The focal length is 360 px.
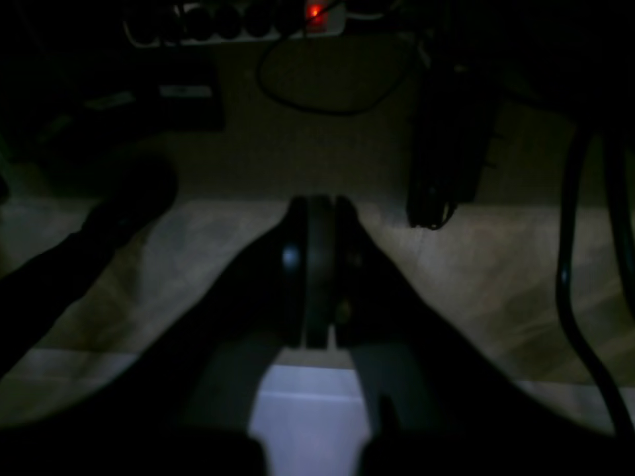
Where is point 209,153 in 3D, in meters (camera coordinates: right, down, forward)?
(-0.213, -0.167, 0.705)

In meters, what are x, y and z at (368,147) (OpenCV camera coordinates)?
(0.095, -0.169, 0.673)

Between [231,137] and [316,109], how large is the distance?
17.1 centimetres

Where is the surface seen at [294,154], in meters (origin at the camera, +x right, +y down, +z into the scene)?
(-0.044, -0.161, 0.693)

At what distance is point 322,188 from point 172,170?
0.31 metres

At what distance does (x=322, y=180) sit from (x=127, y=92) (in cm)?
37.1

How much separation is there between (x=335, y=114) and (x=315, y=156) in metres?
0.09

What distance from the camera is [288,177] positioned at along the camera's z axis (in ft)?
2.38

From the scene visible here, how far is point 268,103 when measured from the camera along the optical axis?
635 mm

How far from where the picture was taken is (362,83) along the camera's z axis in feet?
1.98

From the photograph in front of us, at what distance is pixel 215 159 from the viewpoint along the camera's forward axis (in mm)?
715

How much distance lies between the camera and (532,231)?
76.4cm

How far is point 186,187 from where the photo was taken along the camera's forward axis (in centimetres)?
76.0

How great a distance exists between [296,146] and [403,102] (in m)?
0.21

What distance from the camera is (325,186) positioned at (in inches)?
28.79

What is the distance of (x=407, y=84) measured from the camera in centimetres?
59.4

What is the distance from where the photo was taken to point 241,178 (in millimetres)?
736

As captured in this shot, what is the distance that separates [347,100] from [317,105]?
0.05 meters
